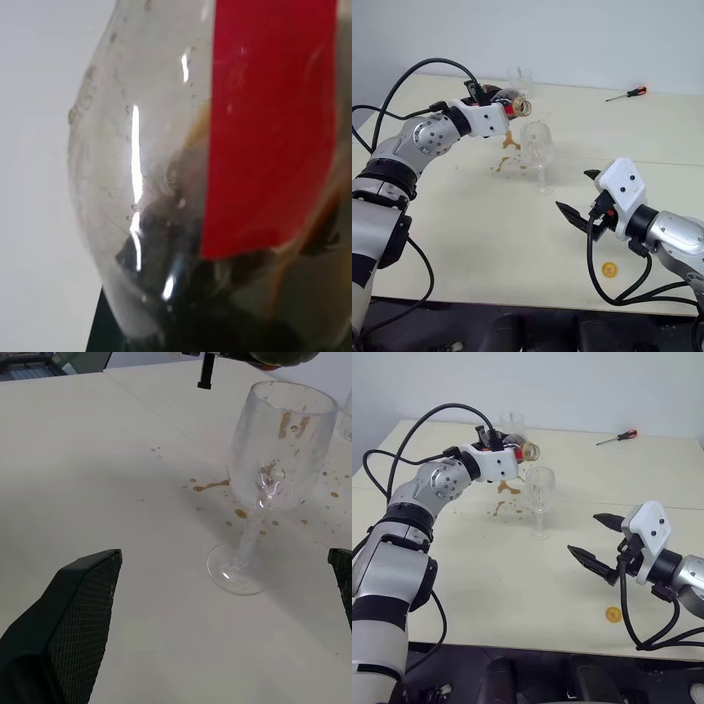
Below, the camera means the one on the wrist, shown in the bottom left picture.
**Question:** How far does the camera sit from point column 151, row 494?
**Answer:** Approximately 38.6 cm.

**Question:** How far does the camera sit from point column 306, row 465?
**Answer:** Approximately 20.2 cm.

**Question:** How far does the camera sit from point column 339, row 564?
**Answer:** Approximately 9.5 cm.

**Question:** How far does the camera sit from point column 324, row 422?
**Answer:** Approximately 18.8 cm.

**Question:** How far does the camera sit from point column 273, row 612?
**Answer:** Approximately 27.9 cm.

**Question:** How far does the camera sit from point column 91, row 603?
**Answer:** Approximately 7.8 cm.

